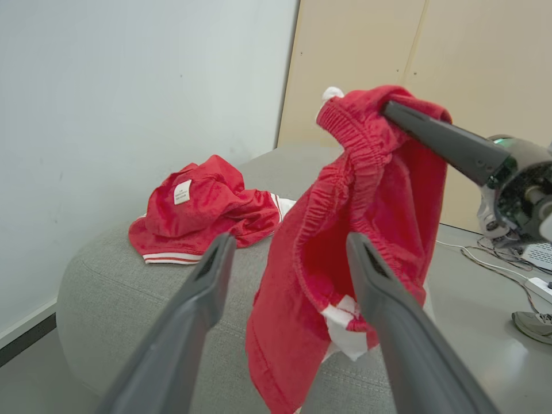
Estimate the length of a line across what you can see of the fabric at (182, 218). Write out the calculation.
Physical size ~ 20.4 cm
Endpoints: (129, 238), (258, 190)
Size in the image = sqrt((258 - 129)**2 + (238 - 190)**2) = 138 px
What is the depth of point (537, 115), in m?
1.24
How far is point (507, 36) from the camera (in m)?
1.18
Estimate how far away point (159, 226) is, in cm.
36.9
